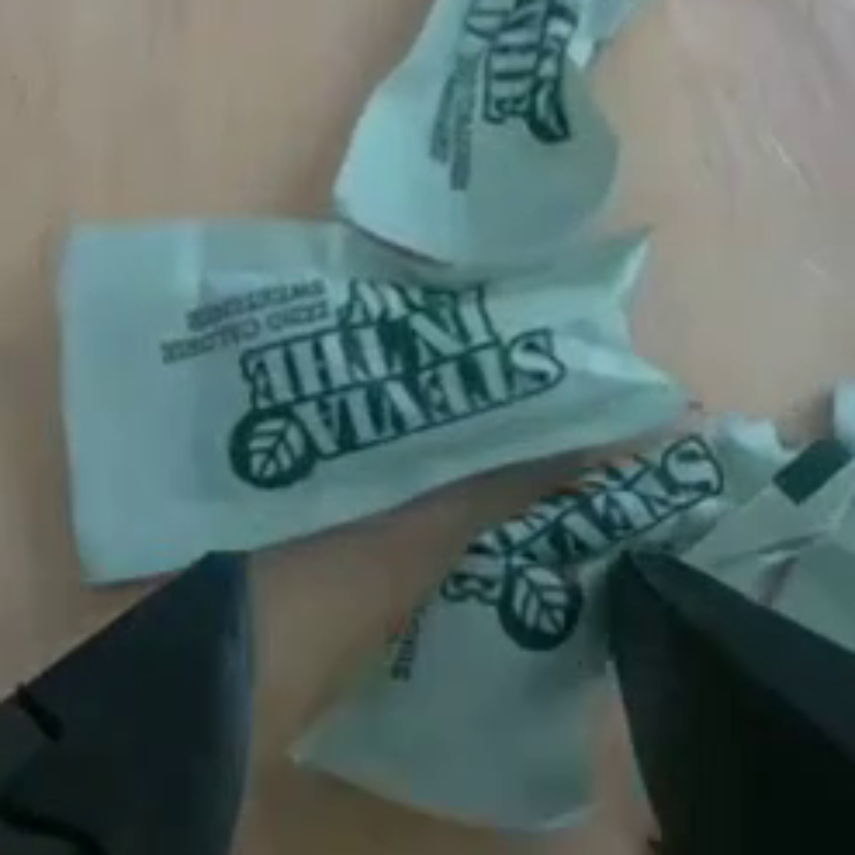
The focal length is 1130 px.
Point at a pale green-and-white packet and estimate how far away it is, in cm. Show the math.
Position in the image: (306, 375)
Edges: (63, 405), (661, 372)
Span in pixels = sqrt((661 - 63)^2 + (405 - 372)^2) = 599 px
Actual span: about 5.9 cm
Depth = focal length * actual span / span in pixels = 1130 * 5.9 / 599 = 11.1 cm
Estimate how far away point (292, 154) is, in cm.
12.4
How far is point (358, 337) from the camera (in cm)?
11.0
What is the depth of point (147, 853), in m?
0.070
